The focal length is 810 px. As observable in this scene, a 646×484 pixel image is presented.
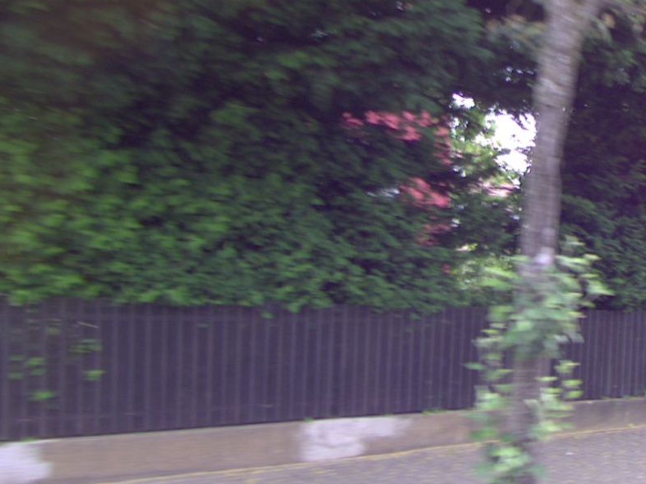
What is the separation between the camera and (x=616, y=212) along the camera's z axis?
353 inches

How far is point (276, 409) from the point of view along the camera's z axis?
6241mm

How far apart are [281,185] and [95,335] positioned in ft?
5.39

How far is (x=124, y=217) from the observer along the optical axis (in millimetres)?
5681

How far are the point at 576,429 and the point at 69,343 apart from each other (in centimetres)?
455

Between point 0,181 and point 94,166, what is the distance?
1.77 ft

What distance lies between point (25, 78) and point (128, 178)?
0.94 metres

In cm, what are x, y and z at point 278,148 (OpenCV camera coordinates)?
(-29, -65, 617)

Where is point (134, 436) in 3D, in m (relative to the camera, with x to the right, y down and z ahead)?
(-1.23, 1.26, 5.73)

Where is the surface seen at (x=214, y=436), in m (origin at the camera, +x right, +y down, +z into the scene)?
(-0.75, 1.34, 5.97)

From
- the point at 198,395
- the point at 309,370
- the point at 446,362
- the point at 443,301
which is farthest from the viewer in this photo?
the point at 446,362

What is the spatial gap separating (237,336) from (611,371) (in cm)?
391

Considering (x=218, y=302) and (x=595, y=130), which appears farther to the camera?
(x=595, y=130)

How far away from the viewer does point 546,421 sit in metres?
7.41

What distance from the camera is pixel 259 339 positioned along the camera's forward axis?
6.18 metres

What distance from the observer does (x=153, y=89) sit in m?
5.64

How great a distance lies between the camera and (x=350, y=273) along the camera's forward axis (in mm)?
6425

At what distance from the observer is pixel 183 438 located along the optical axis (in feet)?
19.3

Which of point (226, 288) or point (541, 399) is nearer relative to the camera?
point (226, 288)

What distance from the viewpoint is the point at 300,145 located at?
6175mm

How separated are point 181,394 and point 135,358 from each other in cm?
56

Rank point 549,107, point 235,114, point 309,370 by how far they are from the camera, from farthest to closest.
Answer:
point 309,370
point 235,114
point 549,107

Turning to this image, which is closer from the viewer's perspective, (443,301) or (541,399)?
(443,301)
